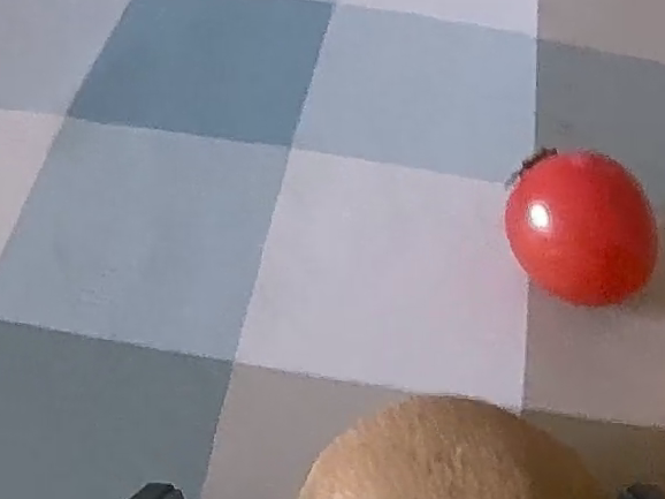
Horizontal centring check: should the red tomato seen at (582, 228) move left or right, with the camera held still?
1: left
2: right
1: left
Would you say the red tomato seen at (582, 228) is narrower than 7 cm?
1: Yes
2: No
1: Yes
